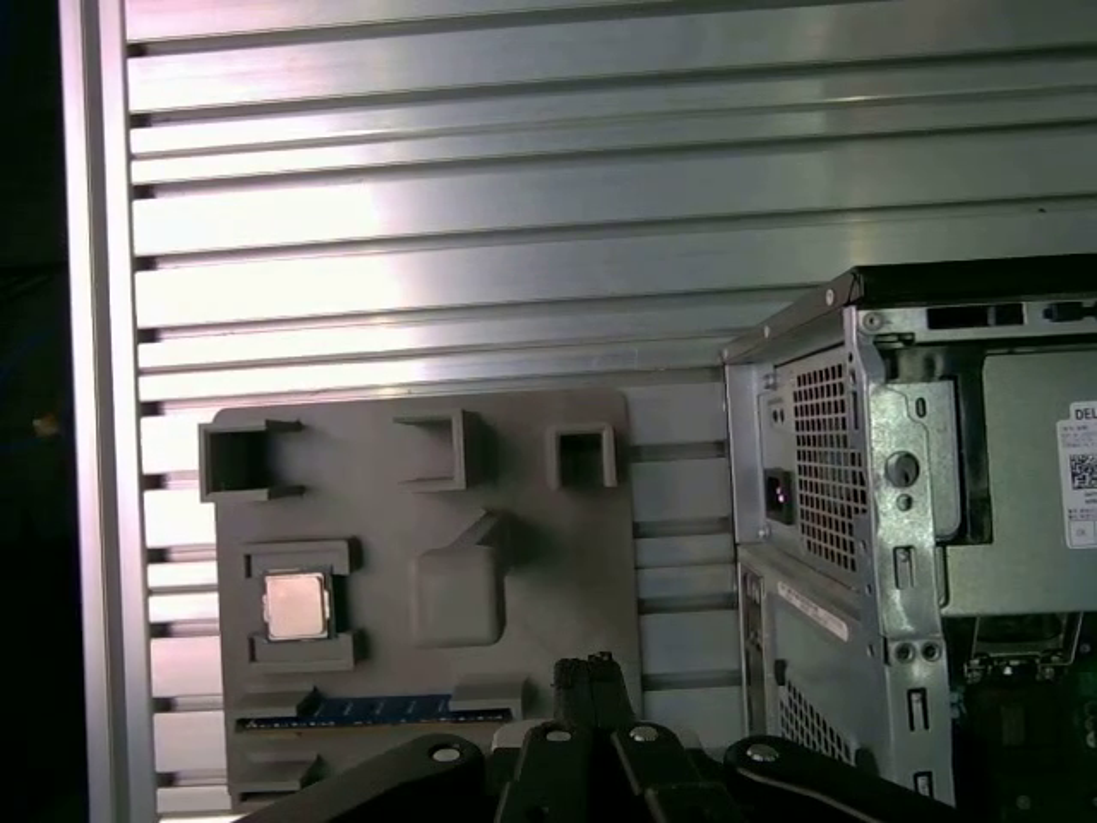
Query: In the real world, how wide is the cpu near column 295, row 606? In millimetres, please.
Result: 35 millimetres.
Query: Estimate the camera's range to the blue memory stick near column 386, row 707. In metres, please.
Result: 0.339 metres.
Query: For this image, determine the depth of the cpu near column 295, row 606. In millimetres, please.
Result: 341 millimetres.
